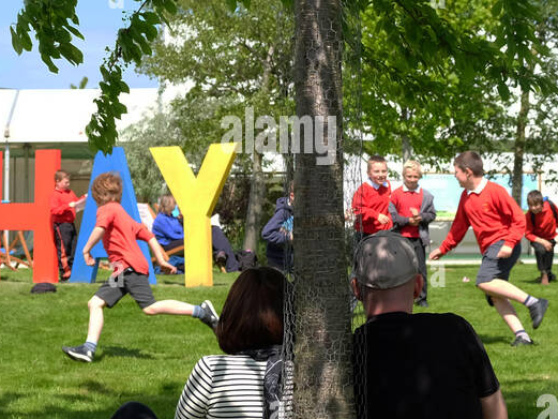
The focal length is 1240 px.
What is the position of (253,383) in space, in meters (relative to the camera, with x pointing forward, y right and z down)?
(4.56, -0.09, 0.63)

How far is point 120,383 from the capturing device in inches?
360

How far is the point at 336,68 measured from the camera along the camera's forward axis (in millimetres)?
4694

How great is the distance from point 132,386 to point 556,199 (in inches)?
965

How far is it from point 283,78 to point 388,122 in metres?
0.80

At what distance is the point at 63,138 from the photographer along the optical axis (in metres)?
28.8

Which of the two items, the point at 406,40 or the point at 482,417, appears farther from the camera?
the point at 406,40

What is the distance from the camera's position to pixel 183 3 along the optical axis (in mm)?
35240

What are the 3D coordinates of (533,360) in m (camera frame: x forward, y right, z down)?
(10.23, 2.09, 1.24)

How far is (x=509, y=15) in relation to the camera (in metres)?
6.85

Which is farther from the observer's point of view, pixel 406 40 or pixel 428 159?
pixel 428 159

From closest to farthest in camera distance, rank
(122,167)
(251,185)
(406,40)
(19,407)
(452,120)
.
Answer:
1. (406,40)
2. (19,407)
3. (122,167)
4. (452,120)
5. (251,185)

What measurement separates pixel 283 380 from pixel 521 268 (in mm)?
19914

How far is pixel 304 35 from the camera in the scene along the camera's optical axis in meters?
4.70

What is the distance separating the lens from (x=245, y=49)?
3470 centimetres

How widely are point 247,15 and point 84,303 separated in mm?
18807

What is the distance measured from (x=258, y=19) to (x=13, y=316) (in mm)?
21692

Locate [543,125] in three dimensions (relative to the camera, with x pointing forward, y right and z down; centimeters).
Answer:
(3036, 646, -204)

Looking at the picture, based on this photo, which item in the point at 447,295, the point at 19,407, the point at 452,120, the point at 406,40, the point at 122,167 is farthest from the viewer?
the point at 452,120

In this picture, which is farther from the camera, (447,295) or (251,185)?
(251,185)

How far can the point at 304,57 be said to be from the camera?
4.69 meters

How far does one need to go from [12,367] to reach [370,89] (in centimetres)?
431

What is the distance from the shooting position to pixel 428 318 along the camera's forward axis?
14.7 ft
